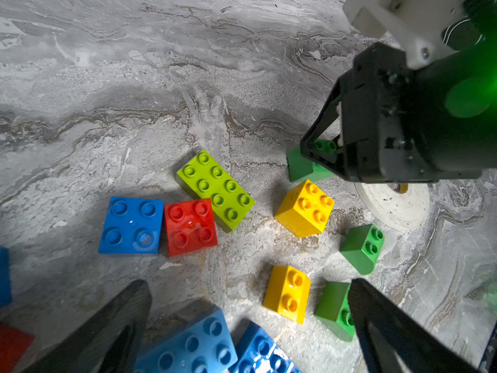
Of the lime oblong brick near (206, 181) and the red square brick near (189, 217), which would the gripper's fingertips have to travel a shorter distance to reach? red square brick
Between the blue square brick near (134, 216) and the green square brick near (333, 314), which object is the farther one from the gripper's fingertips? green square brick
